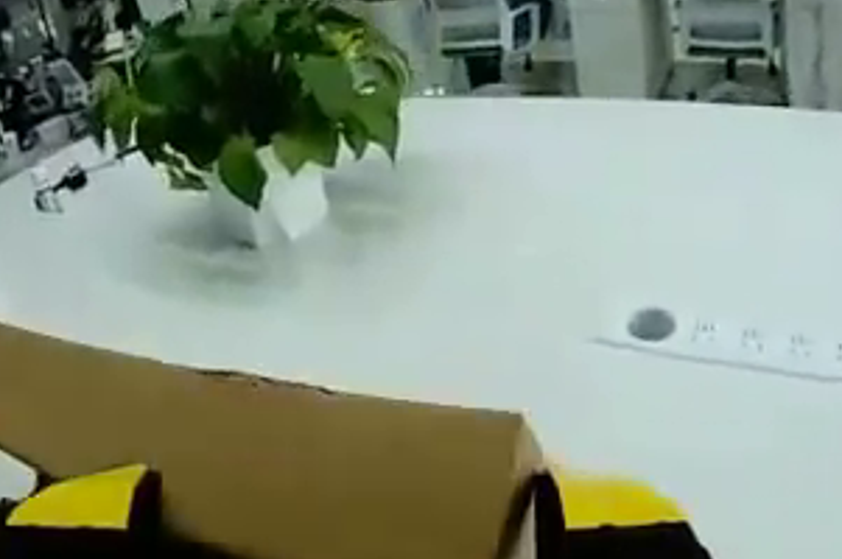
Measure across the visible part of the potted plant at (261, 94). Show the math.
Real size ≈ 26.6 cm
Opposite edges: (189, 190), (331, 3)
Apparent size = √((331 - 189)² + (190 - 3)²) = 235 px
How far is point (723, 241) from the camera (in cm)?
48.2
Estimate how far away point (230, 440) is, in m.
0.109
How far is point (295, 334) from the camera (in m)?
0.531
